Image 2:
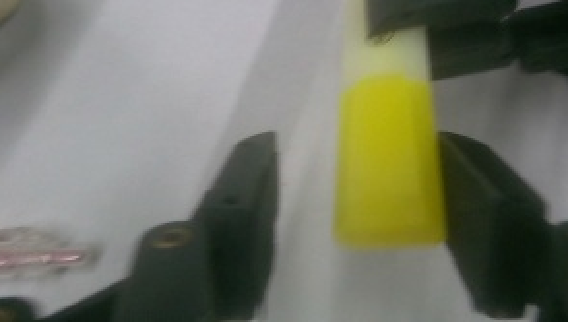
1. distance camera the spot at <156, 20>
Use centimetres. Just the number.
17.4
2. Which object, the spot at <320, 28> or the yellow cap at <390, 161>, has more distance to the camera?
spot at <320, 28>
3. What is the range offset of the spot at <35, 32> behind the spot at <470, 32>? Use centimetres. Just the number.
6.1
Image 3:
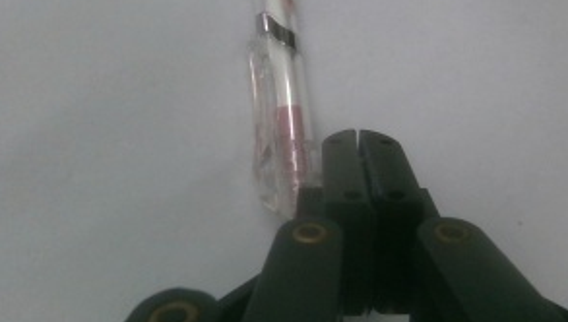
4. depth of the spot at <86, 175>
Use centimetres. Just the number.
11.0
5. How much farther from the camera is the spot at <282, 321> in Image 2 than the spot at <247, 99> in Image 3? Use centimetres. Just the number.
3.0
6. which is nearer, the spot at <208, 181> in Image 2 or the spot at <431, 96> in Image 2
spot at <431, 96> in Image 2
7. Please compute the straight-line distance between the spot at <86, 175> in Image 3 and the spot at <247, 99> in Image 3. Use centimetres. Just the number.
4.5
